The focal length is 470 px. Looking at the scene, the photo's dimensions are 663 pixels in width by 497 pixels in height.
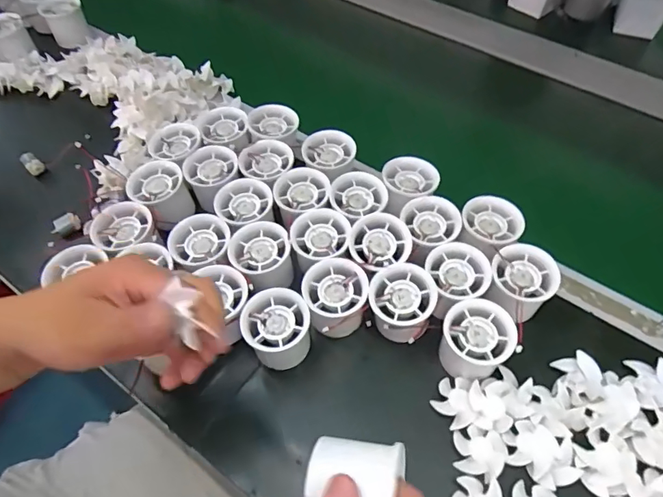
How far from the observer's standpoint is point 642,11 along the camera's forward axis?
0.680m

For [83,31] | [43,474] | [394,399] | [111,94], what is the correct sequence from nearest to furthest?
1. [394,399]
2. [43,474]
3. [111,94]
4. [83,31]

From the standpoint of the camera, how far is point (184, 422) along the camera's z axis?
1.354ft

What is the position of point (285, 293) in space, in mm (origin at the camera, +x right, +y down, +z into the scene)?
(-39, 39, 405)

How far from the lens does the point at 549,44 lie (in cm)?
71.1

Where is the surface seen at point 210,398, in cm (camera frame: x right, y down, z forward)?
(-10.7, 13.3, 41.9)

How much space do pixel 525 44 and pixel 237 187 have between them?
1.771 feet

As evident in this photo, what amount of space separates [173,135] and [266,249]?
18.5cm

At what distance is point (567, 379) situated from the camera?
0.392 m

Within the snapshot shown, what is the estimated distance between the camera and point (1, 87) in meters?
0.619

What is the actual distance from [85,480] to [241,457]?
17.6cm

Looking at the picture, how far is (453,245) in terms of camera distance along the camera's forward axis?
1.397ft

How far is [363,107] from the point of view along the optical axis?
1.546m

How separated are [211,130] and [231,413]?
0.300m

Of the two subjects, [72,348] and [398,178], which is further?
[398,178]

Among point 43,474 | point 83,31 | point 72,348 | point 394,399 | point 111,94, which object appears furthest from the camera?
point 83,31

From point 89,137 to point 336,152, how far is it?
316 mm

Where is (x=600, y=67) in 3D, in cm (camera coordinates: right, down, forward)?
(39.5, -26.7, 68.1)

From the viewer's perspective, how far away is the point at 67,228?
0.498 metres

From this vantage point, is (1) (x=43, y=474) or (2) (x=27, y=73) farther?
(2) (x=27, y=73)

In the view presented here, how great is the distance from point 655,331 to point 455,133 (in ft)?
4.070

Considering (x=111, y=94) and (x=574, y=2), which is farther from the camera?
(x=574, y=2)

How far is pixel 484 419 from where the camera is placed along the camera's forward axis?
1.221 ft
